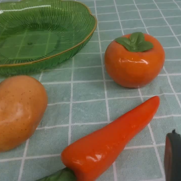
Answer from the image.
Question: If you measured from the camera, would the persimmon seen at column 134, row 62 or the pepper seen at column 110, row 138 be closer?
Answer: pepper

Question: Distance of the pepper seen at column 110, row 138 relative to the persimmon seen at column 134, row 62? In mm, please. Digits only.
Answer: 106

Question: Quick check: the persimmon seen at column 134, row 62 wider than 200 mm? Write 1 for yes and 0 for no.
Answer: 0

